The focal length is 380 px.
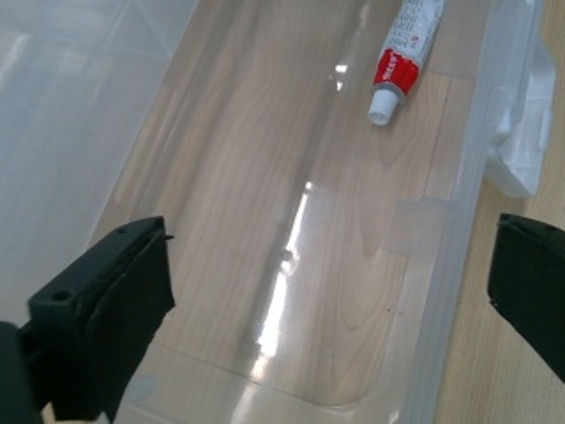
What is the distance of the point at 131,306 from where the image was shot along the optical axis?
76 mm

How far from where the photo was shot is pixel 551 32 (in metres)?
0.237

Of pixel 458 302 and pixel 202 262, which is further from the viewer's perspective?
pixel 202 262

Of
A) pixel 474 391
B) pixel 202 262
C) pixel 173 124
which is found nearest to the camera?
pixel 474 391

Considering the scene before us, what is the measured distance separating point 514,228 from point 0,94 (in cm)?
36.8

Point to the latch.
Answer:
(525, 151)

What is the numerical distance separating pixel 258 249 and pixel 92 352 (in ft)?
0.559

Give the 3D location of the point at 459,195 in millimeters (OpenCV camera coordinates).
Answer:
(103, -10, 220)

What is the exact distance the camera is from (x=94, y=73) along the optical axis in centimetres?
29.7

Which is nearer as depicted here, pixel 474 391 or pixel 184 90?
pixel 474 391

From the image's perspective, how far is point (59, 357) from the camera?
0.062m

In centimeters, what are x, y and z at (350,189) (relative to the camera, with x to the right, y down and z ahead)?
(4.1, -1.3, 23.3)

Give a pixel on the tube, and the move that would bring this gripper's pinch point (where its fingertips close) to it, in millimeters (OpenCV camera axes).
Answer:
(405, 45), offset (65, -112, 124)

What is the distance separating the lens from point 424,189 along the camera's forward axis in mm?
225

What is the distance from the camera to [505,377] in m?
0.191

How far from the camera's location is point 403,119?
0.239 metres

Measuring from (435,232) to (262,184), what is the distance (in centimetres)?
10.8

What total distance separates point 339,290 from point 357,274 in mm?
14

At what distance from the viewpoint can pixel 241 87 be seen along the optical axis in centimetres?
26.8
